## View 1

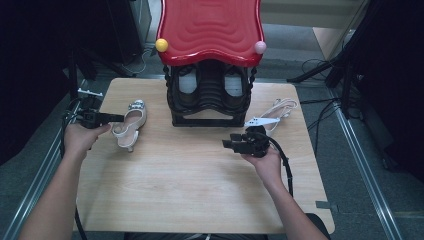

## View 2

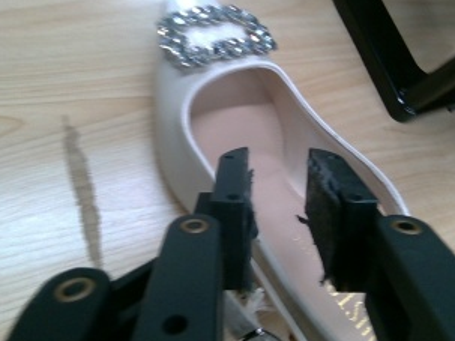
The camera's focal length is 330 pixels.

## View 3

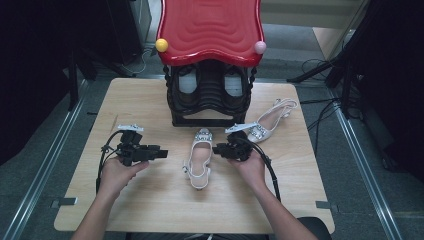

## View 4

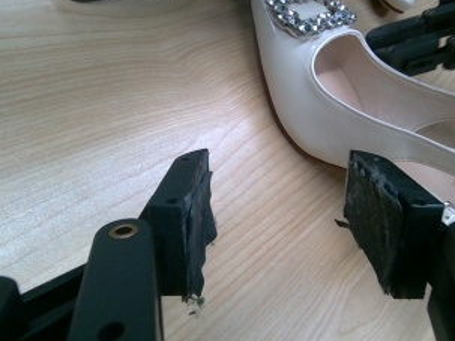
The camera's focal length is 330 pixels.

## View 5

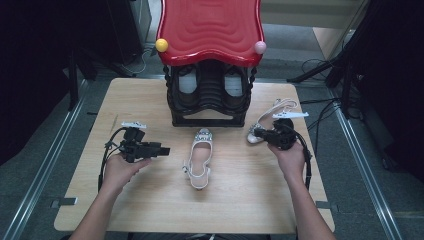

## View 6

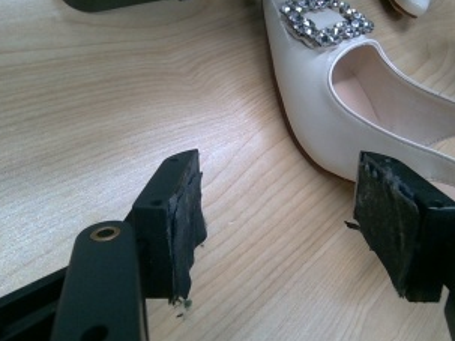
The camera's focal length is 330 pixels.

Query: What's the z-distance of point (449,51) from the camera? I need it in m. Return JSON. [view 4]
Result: {"result_m": 0.199}
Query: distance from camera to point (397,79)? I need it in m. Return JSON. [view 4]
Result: {"result_m": 0.200}
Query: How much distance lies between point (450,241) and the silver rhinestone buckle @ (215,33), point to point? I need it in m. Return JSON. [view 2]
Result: {"result_m": 0.208}
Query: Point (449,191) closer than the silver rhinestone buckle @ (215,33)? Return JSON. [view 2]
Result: {"result": false}
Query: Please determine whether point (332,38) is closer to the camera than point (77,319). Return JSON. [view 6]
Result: {"result": false}
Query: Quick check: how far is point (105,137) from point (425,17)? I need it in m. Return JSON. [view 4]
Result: {"result_m": 0.230}
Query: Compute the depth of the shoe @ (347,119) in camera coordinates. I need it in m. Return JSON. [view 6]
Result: {"result_m": 0.168}
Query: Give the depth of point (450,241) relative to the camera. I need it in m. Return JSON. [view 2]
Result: {"result_m": 0.218}
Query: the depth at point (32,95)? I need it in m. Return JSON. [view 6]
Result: {"result_m": 0.147}
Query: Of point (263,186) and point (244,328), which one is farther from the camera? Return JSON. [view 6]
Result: {"result": "point (263,186)"}
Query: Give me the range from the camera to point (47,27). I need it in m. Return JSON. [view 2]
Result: {"result_m": 0.185}
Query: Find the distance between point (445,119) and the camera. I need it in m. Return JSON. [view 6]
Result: {"result_m": 0.184}
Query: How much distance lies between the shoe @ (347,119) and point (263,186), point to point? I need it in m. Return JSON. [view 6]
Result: {"result_m": 0.057}
